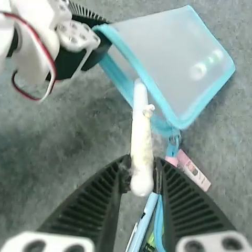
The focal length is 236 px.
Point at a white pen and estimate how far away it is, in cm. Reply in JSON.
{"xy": [141, 152], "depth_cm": 13.8}
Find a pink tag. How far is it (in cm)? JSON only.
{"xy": [190, 168], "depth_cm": 30.0}
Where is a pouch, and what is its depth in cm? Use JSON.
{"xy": [169, 58], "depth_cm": 27.3}
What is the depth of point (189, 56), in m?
0.30
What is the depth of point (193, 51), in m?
0.31
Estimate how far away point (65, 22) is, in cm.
18.3
